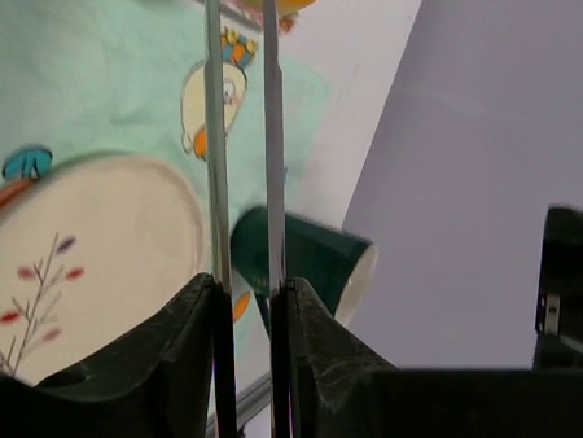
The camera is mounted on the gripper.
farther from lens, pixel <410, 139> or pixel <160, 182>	pixel <410, 139>
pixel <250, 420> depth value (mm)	702
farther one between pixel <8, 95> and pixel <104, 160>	pixel <104, 160>
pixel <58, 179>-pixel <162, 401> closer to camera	pixel <162, 401>
